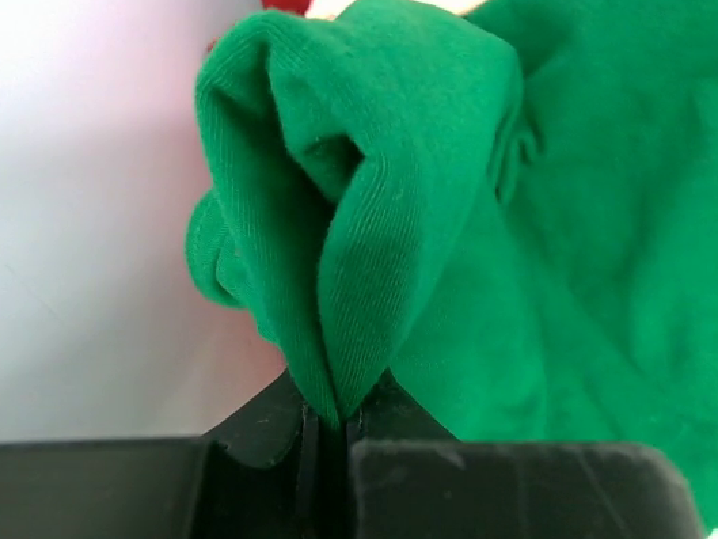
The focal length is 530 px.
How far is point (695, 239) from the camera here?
15.3 cm

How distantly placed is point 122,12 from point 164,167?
0.191 ft

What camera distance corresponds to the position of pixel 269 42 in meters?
0.088

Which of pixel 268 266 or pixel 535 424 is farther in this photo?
pixel 535 424

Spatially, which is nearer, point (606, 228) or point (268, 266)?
point (268, 266)

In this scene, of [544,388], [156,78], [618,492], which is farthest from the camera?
[156,78]

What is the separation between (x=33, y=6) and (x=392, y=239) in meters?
0.157

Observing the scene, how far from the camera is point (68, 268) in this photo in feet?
0.574

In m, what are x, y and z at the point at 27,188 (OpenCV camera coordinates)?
(-0.102, -0.025, 0.164)

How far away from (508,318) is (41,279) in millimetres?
147

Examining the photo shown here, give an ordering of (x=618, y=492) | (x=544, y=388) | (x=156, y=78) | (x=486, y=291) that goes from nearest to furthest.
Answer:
1. (x=618, y=492)
2. (x=486, y=291)
3. (x=544, y=388)
4. (x=156, y=78)

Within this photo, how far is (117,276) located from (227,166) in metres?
0.120

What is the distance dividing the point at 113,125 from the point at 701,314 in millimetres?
207

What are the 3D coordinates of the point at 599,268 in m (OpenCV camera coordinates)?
(0.077, 0.000, 0.168)

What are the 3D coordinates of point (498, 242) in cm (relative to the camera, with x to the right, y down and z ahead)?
(4.2, -0.8, 16.0)

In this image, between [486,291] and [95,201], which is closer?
[486,291]

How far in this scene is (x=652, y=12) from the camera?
5.48 inches

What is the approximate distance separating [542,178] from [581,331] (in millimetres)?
53

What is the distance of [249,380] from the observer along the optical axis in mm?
248

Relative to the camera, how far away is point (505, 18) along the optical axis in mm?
157

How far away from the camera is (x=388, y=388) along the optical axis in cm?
9.8

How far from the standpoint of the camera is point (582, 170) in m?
0.161

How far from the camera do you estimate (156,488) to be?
0.032 metres
